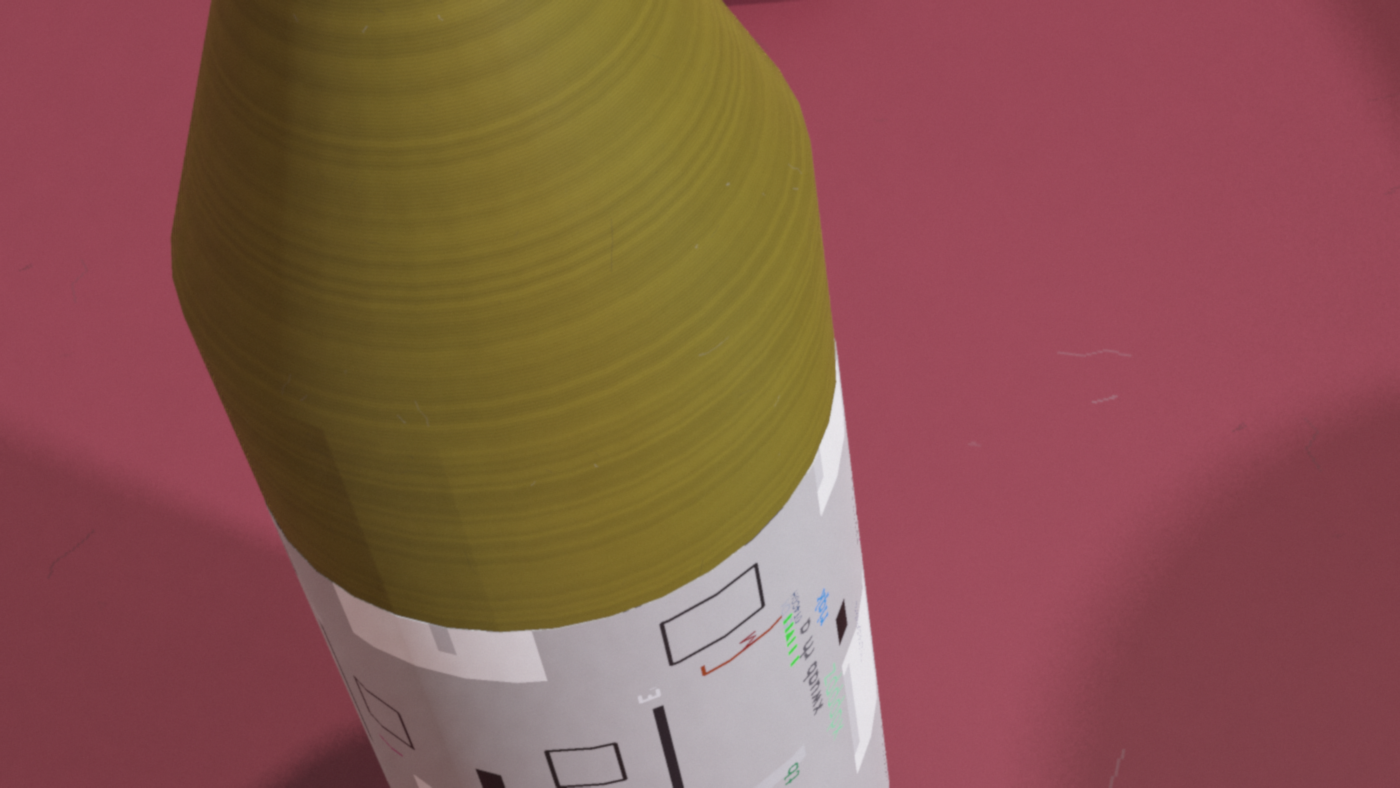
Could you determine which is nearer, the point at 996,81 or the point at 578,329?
the point at 578,329

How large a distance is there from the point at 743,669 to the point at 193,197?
0.303ft

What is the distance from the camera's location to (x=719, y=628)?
29.0 cm

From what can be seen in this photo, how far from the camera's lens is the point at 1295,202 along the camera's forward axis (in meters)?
0.509

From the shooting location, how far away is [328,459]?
0.260m

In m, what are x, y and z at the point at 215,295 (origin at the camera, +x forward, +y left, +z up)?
(0.259, 0.053, 0.011)

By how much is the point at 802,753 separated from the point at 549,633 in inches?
2.32

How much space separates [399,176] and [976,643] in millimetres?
236

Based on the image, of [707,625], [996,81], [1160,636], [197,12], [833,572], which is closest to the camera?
[707,625]

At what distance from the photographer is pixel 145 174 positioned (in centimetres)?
56.0

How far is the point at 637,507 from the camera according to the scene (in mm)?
266

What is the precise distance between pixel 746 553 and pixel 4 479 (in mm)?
269

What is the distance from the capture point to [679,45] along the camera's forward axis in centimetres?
24.9

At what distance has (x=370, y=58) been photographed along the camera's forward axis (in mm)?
233

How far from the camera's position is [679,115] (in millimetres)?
248

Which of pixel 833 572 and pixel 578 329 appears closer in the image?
pixel 578 329

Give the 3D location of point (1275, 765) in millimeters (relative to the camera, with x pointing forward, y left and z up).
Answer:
(424, -103, -67)

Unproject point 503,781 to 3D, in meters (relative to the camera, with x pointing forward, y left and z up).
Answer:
(0.308, 0.026, -0.051)

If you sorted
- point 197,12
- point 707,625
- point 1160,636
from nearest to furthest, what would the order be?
point 707,625
point 1160,636
point 197,12

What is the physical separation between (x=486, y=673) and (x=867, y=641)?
0.073m

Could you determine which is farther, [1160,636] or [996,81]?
[996,81]

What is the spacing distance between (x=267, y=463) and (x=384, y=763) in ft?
0.244

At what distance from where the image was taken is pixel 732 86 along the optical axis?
258 millimetres
